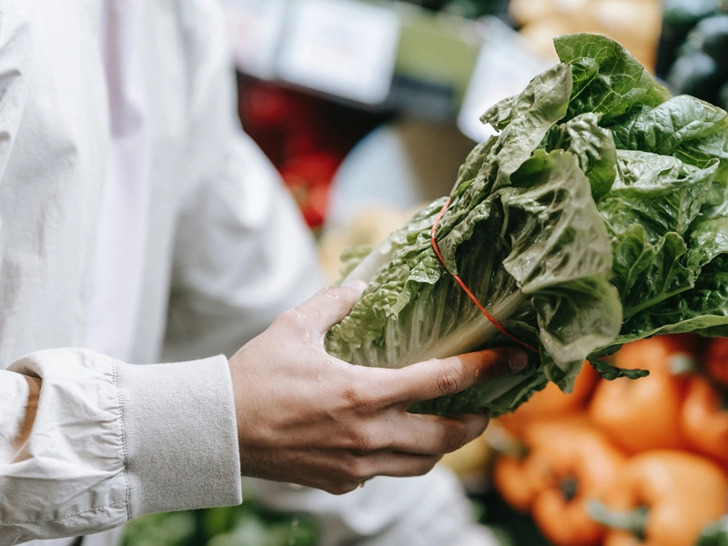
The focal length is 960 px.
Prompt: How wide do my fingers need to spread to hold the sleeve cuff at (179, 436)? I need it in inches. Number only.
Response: 3.3

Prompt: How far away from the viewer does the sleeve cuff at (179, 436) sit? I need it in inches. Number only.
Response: 22.2

